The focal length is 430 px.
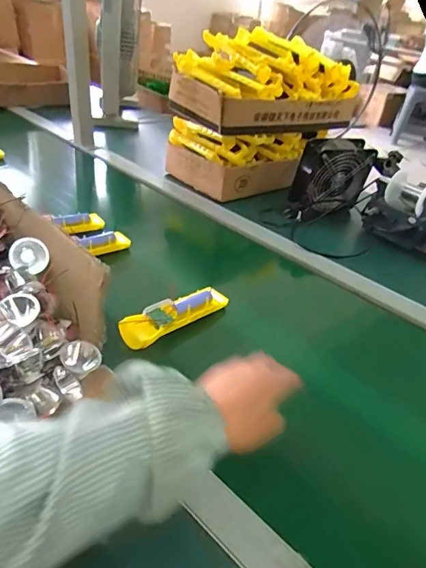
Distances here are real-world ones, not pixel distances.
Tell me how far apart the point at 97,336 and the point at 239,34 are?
2.762 feet

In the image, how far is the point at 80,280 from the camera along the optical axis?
48.6 cm

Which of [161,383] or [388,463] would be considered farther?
[388,463]

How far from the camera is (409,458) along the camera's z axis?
0.52m

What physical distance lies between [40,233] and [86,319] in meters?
0.14

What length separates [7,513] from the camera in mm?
230

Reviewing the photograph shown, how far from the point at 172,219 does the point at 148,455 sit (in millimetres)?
898

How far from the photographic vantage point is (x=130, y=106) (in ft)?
5.65

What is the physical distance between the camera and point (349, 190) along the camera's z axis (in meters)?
0.96

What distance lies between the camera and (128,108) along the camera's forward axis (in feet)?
5.65

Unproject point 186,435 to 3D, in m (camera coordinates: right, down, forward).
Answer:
(-0.018, 0.106, 0.304)

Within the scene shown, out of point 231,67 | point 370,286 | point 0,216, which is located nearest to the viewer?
point 0,216

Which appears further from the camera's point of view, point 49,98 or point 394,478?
point 49,98

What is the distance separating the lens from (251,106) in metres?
0.88

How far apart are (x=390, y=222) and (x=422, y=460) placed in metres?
0.48

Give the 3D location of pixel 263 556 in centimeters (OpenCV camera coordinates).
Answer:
(4.3, 23.2, 36.9)

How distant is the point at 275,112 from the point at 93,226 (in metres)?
0.45

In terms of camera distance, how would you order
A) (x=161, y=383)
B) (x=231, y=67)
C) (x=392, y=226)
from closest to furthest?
(x=161, y=383) → (x=392, y=226) → (x=231, y=67)

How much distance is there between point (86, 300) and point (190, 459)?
0.25 m

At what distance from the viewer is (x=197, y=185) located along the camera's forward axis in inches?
40.24

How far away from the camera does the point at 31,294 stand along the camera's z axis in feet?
1.53

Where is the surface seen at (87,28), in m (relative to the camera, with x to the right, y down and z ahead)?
(-0.311, -0.636, 1.078)

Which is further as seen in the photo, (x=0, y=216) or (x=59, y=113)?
(x=59, y=113)
